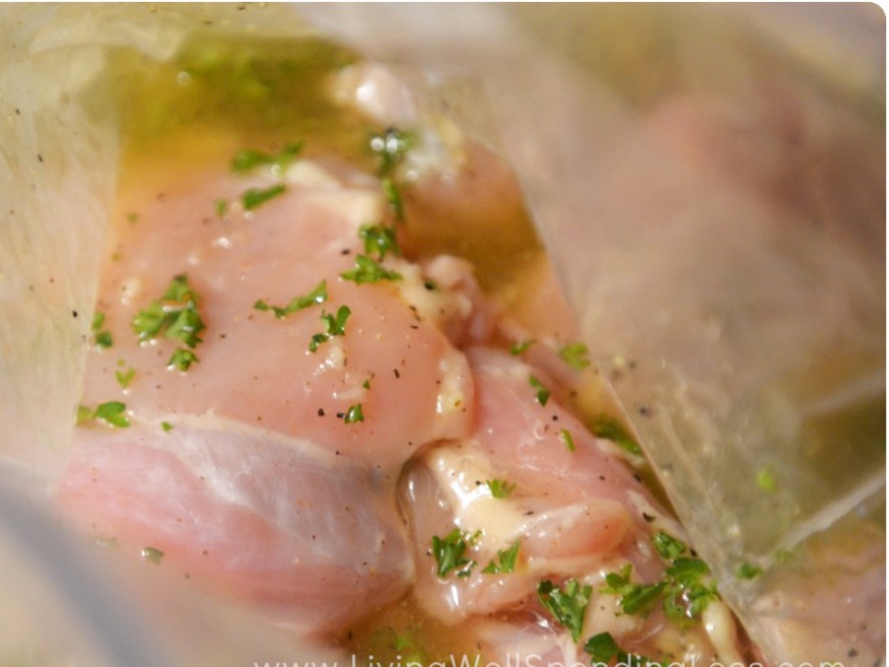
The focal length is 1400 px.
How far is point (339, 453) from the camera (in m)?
0.298
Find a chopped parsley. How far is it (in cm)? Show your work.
Pixel: (172, 315)
Opposite edges: (137, 335), (199, 298)
Size in the image = √((199 - 137)² + (335 - 298)²) = 72 px
Actual size ≈ 1.6 cm
Depth = focal length · actual size / size in the image = 1400 · 1.6 / 72 = 31.1 cm
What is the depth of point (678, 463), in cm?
30.9
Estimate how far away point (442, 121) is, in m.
0.350
